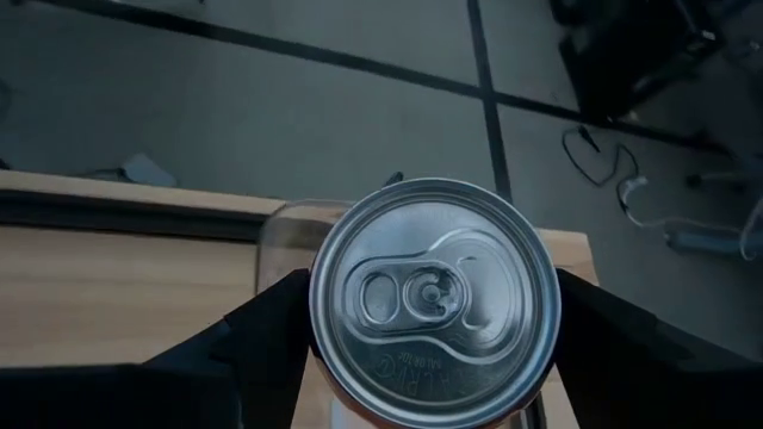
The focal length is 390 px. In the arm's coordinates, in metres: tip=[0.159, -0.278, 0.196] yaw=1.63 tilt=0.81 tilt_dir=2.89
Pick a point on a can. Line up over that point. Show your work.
Can: at (435, 303)
Going straight down, the gripper lands at: (422, 282)
Offset right in the picture ≈ -0.005 m (as if seen from straight overhead; perspective puts the point's pixel right of the landing spot)
Offset up in the picture ≈ -0.010 m
Picture right, in the arm's axes = (cos(yaw), sin(yaw)) = (cos(1.63), sin(1.63)) = (-0.059, 0.998)
Picture up, in the arm's axes = (-sin(yaw), cos(yaw)) = (-0.998, -0.059)
Move = offset right * picture right + offset up * picture up = -0.005 * (-0.059, 0.998) + (-0.010) * (-0.998, -0.059) = (0.010, -0.004) m
Goal = tip + move = (0.159, -0.278) + (0.010, -0.004) = (0.169, -0.282) m
Length of the move = sqrt(0.010^2 + (-0.004)^2) = 0.011 m
Lined up before moving (within 0.02 m)? 0.011 < 0.02, so yes
